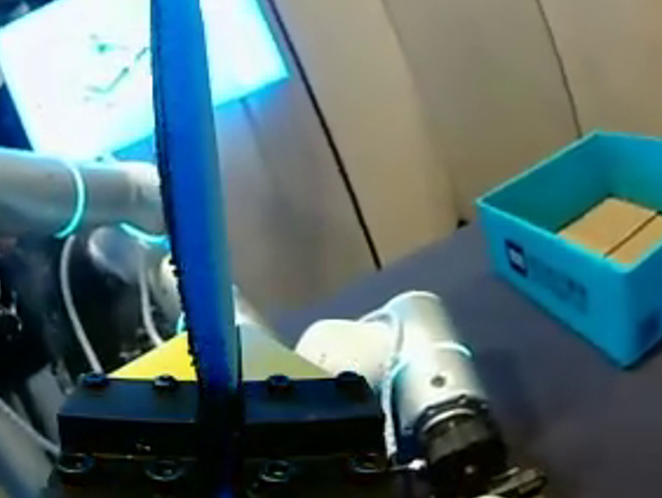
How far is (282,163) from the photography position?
1.973 m

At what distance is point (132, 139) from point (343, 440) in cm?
186.2

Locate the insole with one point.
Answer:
[184,158]

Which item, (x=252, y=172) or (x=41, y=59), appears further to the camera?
(x=252, y=172)

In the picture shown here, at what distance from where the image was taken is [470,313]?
780 millimetres

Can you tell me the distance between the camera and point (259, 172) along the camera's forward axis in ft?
6.469

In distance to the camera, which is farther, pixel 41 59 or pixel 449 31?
pixel 449 31

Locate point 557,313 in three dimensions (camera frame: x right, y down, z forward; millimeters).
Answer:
(328, 105, 660)

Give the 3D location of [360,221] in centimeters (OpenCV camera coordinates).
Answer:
(12.6, -11.2, 211.9)

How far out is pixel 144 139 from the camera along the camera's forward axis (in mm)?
1745

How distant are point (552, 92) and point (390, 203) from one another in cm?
110.5

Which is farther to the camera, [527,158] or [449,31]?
[527,158]

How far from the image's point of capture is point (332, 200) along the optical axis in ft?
6.779

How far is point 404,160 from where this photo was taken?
7.424 feet

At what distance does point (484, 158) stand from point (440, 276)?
1702mm

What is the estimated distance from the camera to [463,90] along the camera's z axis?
2.324 m

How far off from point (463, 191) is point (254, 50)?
131.6 centimetres

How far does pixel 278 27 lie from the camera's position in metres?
1.807
